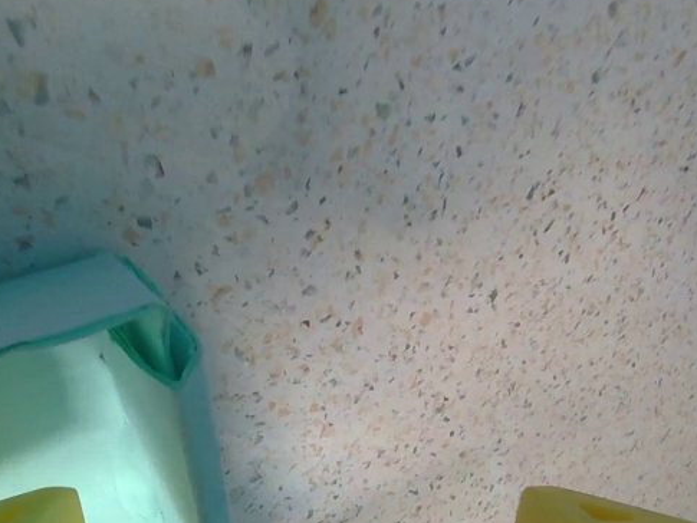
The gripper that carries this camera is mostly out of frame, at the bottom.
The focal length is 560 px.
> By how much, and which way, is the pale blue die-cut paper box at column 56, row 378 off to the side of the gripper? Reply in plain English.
Roughly 4.6 centimetres left for the pale blue die-cut paper box at column 56, row 378.
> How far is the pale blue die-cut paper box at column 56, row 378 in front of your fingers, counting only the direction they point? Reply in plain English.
Approximately 2.0 centimetres.
